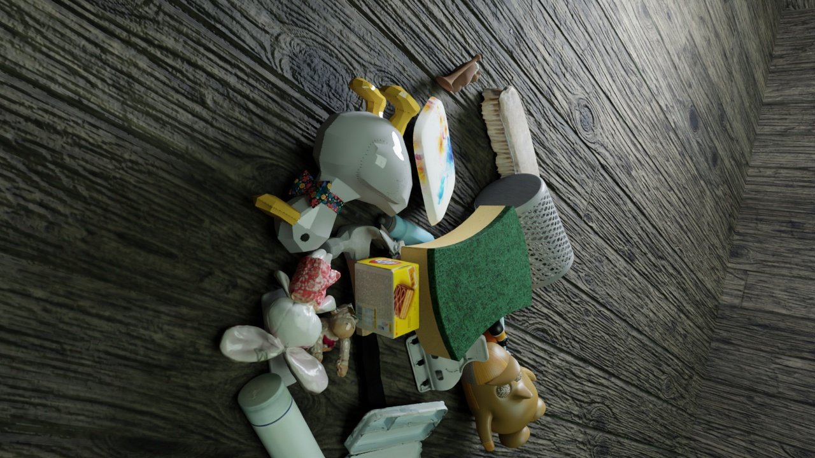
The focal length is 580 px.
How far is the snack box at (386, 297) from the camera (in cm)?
89.0
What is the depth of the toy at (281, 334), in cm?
80.4
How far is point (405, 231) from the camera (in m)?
0.972
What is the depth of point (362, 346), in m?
0.928
